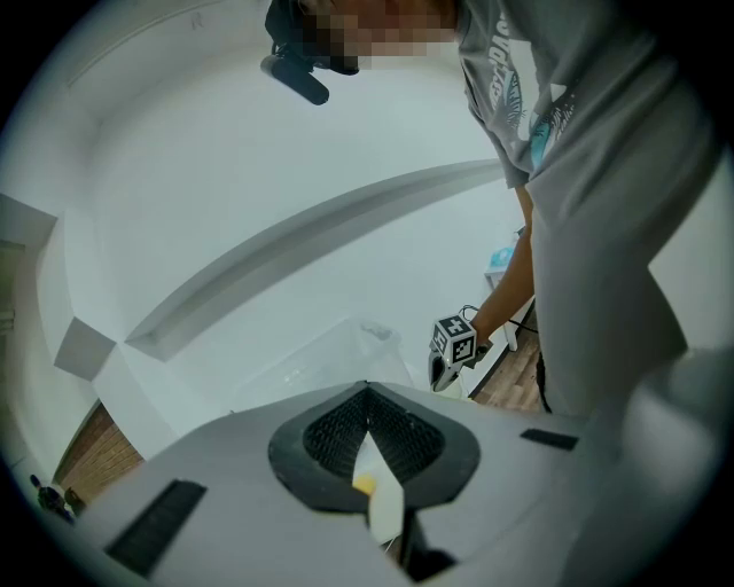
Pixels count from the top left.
**Question:** If I'm looking through this camera, how far away is point [454, 190]? Roughly is fine.
**Answer:** 970 mm.

**Question:** depth check: point [499, 329] vs point [240, 359], which is farther
**Answer:** Point [499, 329].

**Question:** Find how much deeper point [514, 397] is than point [237, 249] in this image. Roughly is fine.
**Answer:** 366 mm.

**Question:** Does the camera see point [429, 237] at a greater distance than point [213, 322]? (yes/no)
**Answer:** Yes.

**Question:** What's the spatial distance between point [499, 329] and point [454, 190]? Roughly is fine.
**Answer:** 1053 mm.

**Question:** Based on this photo, what's the distance between point [514, 397] and point [240, 359]? Roughly is fine.
**Answer:** 1597 mm.

